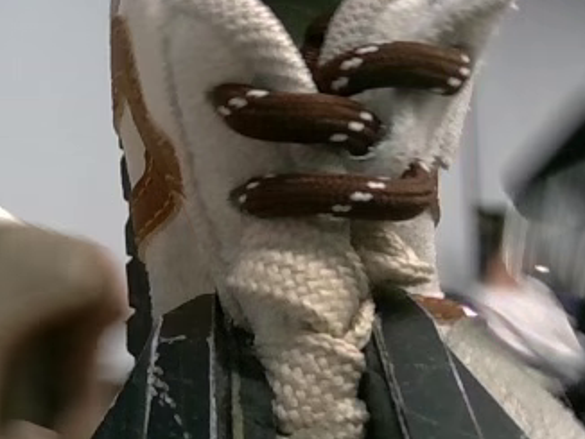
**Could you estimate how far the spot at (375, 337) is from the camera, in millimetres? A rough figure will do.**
About 72 mm.

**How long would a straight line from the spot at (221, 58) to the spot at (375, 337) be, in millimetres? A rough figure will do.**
About 33 mm.

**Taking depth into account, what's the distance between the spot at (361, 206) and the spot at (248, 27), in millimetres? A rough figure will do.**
About 22 mm.

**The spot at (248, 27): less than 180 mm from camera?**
Yes.

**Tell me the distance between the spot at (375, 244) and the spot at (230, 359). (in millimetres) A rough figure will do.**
About 21 mm.

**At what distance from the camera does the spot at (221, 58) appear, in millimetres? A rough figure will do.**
About 75 mm.

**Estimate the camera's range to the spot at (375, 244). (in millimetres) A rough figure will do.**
About 79 mm.

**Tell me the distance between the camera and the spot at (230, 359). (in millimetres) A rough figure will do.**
About 72 mm.

